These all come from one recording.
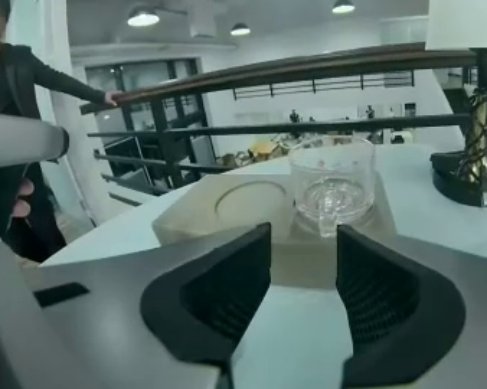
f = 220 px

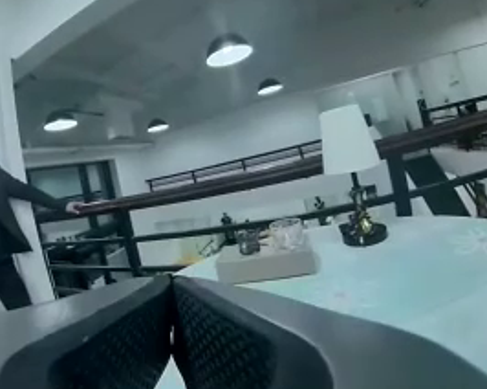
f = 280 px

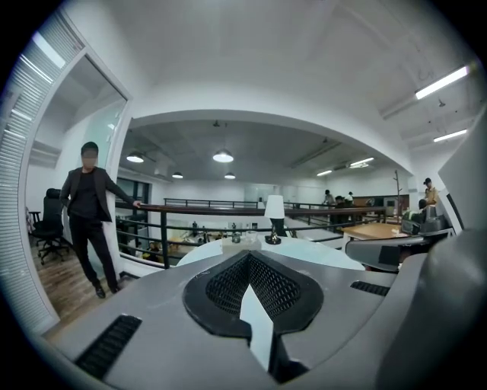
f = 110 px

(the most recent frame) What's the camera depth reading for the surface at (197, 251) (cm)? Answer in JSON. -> {"result_cm": 64}
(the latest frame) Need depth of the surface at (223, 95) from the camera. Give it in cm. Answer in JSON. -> {"result_cm": 118}
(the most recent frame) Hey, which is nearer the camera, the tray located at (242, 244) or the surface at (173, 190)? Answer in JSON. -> {"result": "tray located at (242, 244)"}
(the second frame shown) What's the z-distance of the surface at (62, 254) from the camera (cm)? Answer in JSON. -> {"result_cm": 483}
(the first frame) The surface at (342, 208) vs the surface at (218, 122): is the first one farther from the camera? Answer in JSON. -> {"result": false}
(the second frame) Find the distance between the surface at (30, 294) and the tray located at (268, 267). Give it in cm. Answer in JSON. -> {"result_cm": 159}
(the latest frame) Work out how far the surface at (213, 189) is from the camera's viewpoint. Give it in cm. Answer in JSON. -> {"result_cm": 605}
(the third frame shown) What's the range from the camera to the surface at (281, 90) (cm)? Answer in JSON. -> {"result_cm": 128}
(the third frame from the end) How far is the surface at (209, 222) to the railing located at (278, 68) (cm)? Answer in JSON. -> {"result_cm": 55}
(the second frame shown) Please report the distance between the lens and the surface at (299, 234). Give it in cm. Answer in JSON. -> {"result_cm": 70}
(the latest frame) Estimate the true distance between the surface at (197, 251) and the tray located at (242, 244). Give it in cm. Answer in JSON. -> {"result_cm": 28}
